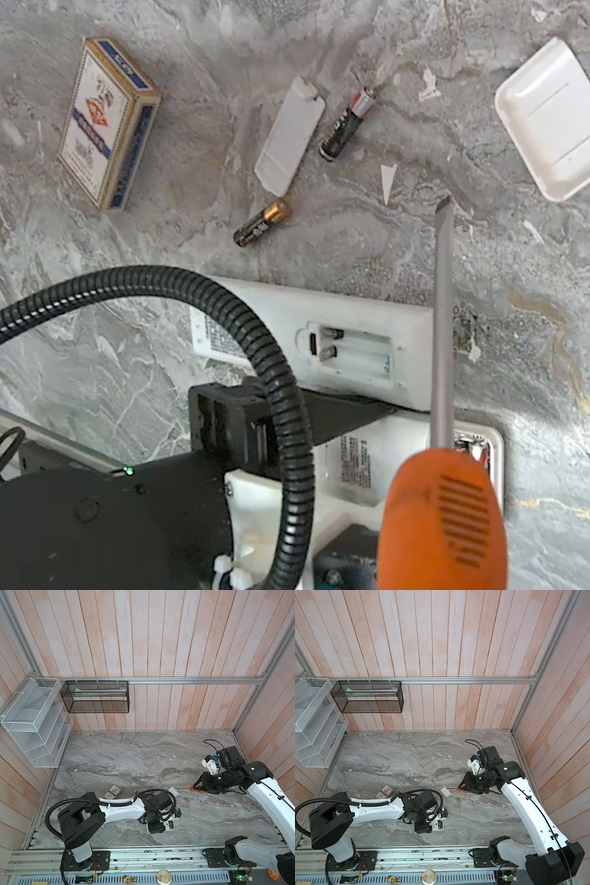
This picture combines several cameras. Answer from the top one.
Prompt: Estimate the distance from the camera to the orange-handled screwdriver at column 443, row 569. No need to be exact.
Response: About 0.09 m

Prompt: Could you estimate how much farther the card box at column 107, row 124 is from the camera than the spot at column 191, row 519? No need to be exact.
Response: About 0.18 m

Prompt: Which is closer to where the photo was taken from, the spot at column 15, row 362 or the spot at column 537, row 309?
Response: The spot at column 537, row 309

